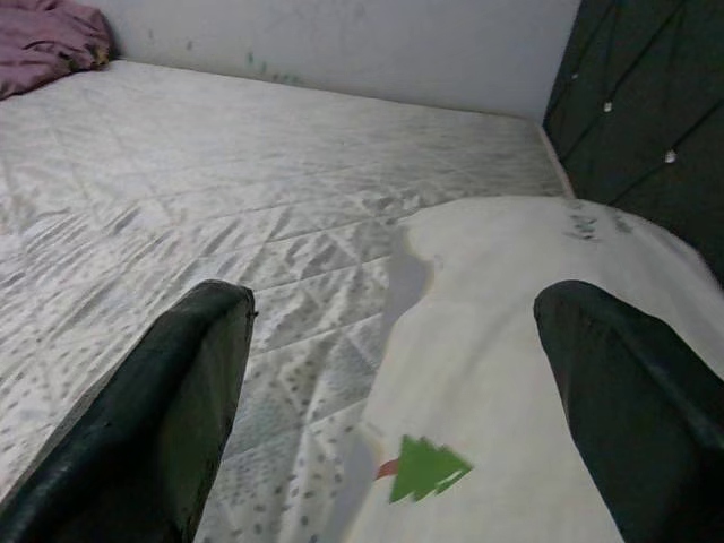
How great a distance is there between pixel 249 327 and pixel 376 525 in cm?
19.9

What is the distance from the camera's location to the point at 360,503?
268 mm

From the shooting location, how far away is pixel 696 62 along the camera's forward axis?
56.3cm

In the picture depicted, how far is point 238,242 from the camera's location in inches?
25.86

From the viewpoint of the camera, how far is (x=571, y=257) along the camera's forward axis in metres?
0.386

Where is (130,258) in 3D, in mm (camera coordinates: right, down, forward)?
(-306, -12, 604)

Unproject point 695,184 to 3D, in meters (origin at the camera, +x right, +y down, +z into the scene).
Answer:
(0.376, -0.093, 0.520)

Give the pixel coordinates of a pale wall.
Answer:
[339,39]

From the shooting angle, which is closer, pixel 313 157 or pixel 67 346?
pixel 67 346

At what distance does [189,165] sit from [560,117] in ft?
2.676

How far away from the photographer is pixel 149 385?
0.061 metres

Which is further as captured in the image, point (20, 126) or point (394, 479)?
point (20, 126)

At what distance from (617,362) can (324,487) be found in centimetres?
36.5

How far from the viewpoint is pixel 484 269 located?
39.3cm

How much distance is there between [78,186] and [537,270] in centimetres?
72.4

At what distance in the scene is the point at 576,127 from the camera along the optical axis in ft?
3.072

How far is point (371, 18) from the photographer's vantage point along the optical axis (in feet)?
3.919

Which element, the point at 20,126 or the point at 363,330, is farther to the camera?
the point at 20,126
